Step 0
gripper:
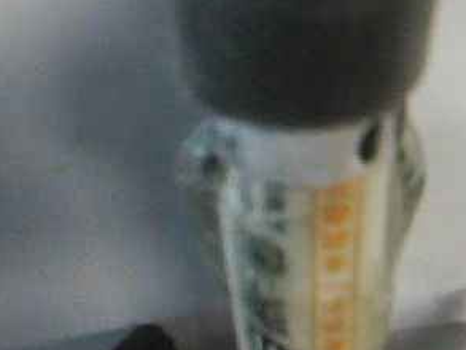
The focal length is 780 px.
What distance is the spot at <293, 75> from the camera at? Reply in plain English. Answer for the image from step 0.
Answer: It's 3.1in away.
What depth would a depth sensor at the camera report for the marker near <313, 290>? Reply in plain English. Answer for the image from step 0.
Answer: Its depth is about 3.4in.
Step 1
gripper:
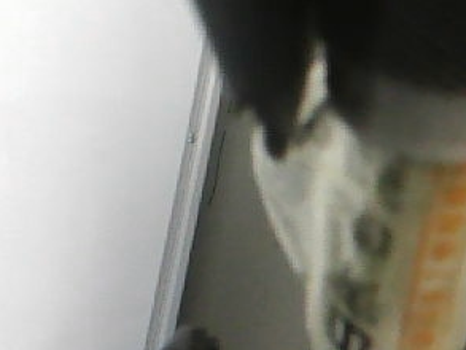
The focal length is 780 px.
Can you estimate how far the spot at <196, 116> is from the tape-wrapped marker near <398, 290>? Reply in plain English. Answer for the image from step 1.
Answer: About 13.8in.
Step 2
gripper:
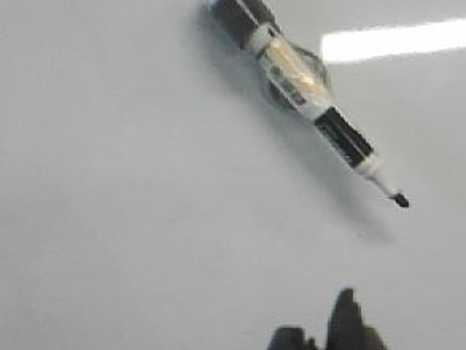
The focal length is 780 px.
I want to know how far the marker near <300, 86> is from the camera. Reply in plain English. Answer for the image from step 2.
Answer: It's 14.0in away.
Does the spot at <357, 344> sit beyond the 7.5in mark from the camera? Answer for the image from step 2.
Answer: no
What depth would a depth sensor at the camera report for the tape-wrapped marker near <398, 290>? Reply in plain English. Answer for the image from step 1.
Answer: The camera is 2.9in from the tape-wrapped marker near <398, 290>.
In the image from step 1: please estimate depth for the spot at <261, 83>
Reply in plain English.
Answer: Its depth is about 2.5in.
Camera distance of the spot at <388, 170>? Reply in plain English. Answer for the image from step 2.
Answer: Roughly 15.0in.
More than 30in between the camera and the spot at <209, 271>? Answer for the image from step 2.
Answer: no
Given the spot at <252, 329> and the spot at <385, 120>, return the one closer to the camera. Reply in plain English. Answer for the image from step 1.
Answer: Pretty sure it's the spot at <385, 120>.
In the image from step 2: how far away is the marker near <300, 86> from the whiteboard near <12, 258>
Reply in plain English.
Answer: Roughly 6.5in.
